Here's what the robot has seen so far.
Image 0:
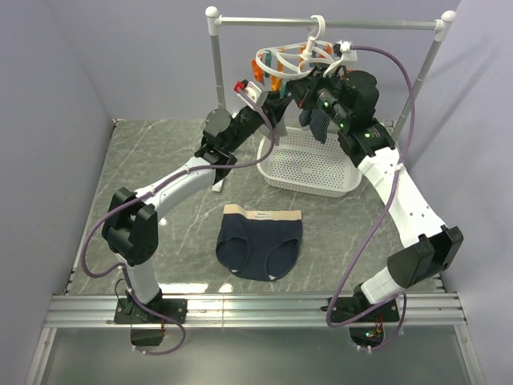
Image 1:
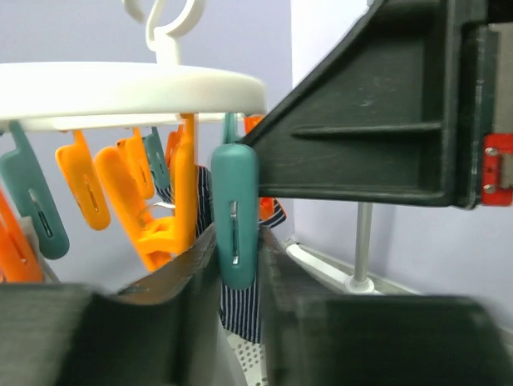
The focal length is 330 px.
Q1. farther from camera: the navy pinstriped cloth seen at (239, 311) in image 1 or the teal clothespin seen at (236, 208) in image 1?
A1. navy pinstriped cloth

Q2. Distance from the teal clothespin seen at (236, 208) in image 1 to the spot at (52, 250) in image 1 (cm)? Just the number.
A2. 9.2

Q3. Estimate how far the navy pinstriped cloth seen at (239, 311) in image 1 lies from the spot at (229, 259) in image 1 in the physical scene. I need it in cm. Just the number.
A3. 33.3

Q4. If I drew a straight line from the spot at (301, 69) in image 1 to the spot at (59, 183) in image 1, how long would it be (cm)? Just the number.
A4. 49.1

